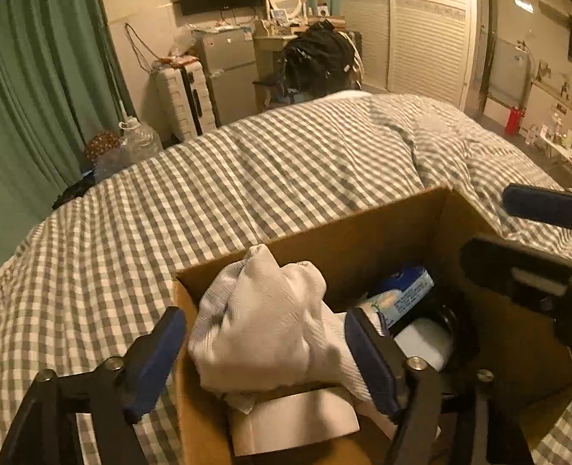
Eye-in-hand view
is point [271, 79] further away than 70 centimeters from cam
Yes.

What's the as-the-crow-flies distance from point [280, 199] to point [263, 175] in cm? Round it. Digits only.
5

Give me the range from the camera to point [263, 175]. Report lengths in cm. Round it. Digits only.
38

